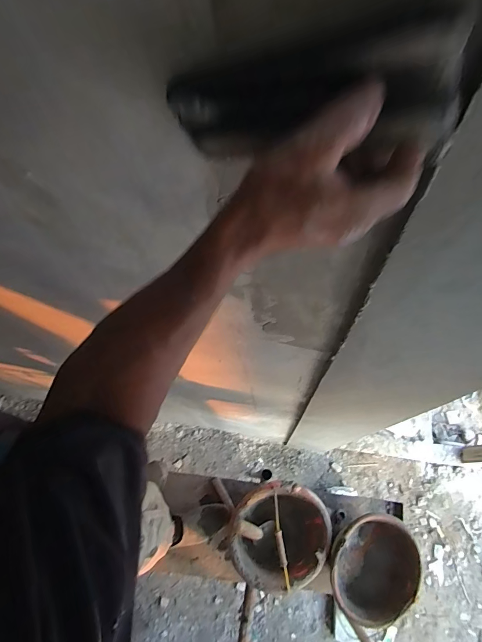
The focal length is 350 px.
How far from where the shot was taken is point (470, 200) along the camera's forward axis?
285mm

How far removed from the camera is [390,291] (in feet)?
1.435

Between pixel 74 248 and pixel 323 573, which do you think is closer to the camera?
pixel 74 248

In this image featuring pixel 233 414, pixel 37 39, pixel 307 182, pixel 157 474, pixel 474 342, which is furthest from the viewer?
pixel 233 414

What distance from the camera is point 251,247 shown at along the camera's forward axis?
0.802 feet

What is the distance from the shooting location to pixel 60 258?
60.8 cm

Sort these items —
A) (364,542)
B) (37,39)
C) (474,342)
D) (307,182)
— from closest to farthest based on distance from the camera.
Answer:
(307,182) < (37,39) < (474,342) < (364,542)

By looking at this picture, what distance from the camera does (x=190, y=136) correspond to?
29.0 cm

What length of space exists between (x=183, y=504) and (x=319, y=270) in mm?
1058

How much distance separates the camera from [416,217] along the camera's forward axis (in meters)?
0.315

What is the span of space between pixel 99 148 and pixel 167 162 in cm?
7.2

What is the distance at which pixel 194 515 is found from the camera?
1.156 metres

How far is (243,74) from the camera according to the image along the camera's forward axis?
0.249 meters

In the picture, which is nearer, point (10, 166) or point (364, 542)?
point (10, 166)

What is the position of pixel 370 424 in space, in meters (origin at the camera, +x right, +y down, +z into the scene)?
(0.517, 0.417, 1.298)

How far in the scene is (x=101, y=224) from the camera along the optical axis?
0.492m

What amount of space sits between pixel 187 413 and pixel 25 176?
8.206 ft

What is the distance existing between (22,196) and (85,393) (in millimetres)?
309

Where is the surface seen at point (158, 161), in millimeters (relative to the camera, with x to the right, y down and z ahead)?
(-74, -150, 359)

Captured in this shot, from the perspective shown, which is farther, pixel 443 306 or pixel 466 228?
pixel 443 306

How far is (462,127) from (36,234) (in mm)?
551

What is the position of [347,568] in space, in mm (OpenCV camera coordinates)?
(353, 816, 1055)

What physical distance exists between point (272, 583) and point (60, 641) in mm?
996
